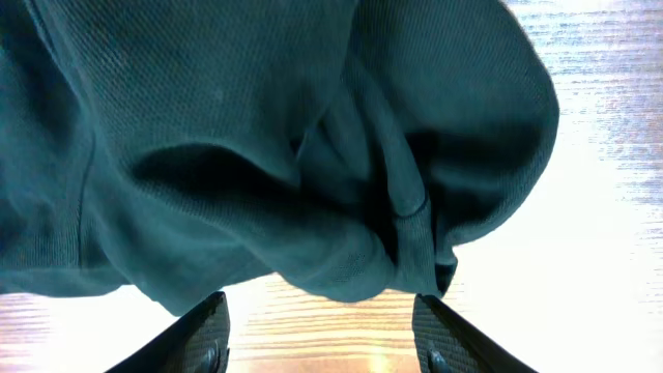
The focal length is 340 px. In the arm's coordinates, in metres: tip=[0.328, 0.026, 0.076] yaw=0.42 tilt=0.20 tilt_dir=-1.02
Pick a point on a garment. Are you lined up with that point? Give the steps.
Garment: pixel (355, 133)
Where the gripper would land: (325, 180)
Offset right in the image ≈ 0.013 m
Offset up in the image ≈ 0.019 m
Image right, in the arm's axes = (cos(yaw), sin(yaw)) = (cos(0.42), sin(0.42)) = (0.913, 0.408)
Image up, in the arm's axes = (-sin(yaw), cos(yaw)) = (-0.408, 0.913)
Move = offset right · image right + offset up · image up = 0.013 · (0.913, 0.408) + 0.019 · (-0.408, 0.913) = (0.004, 0.023) m
Target = tip + move = (0.328, 0.026) + (0.004, 0.023) = (0.332, 0.049) m
Length of the move = √(0.004² + 0.023²) = 0.023 m
Lined up (within 0.02 m)? 0.023 ≥ 0.02, so no
